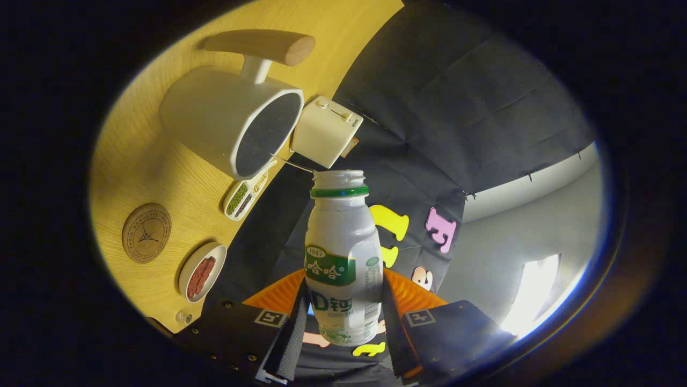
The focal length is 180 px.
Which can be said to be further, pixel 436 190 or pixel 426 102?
pixel 436 190

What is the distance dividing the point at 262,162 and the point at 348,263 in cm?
14.0

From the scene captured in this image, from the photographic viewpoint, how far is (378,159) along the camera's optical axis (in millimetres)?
1201

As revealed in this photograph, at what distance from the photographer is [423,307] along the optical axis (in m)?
0.077

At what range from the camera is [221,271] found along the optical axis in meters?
0.590

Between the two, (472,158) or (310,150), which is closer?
(310,150)

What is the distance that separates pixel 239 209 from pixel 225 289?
20.10 inches

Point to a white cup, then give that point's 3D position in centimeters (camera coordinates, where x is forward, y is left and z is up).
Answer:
(236, 121), at (7.9, 6.7, 5.4)

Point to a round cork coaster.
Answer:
(146, 233)

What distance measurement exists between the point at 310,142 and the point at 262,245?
1.827 feet

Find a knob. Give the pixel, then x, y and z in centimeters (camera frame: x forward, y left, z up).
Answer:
[323,104], at (56.7, 9.2, 41.2)

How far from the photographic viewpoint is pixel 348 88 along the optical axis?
1.041 m

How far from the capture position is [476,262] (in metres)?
1.967

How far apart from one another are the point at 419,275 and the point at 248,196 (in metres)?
1.172

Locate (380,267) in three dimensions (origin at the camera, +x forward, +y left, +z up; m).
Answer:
(0.112, -0.022, -0.054)

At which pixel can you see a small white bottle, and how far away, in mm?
[342, 258], 96 mm

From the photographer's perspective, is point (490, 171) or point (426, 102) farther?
point (490, 171)

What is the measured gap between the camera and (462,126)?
101.2 cm

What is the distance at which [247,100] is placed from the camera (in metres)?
0.079

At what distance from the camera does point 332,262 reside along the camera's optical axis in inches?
3.82

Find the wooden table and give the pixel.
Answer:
[145,166]

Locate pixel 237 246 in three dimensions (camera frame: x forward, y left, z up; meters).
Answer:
(0.656, 0.497, -0.238)

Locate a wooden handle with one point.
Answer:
(263, 45)
